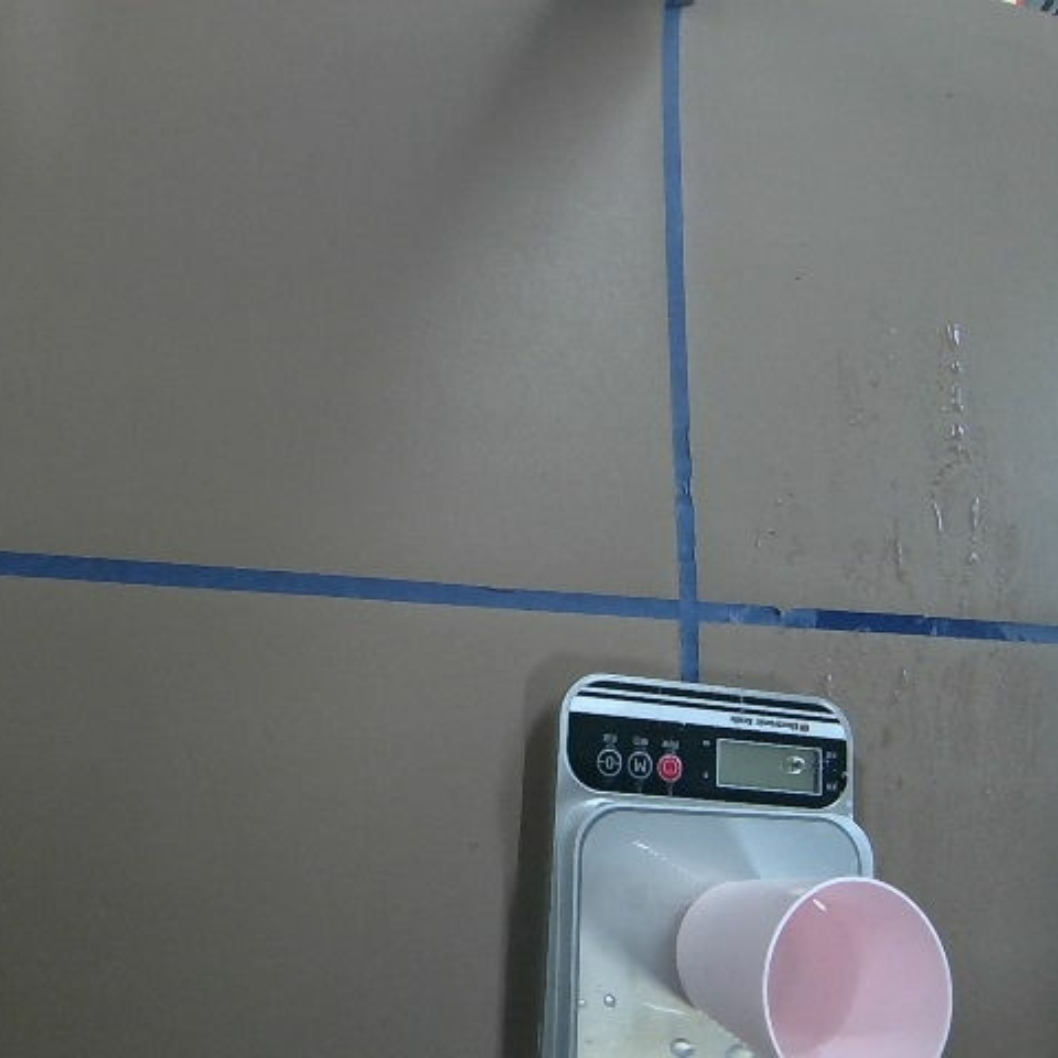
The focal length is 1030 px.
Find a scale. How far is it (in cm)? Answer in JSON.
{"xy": [695, 787], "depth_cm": 46.3}
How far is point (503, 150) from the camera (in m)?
0.523
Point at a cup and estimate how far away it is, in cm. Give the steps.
Position in the image: (807, 968)
Opposite edges: (677, 967), (946, 967)
Apparent size = 946 - 677 = 269 px
True size ~ 10.0 cm
Depth = focal length * true size / apparent size = 1030 * 10.0 / 269 = 38.3 cm
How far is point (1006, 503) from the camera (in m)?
0.566
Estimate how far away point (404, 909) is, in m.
0.437
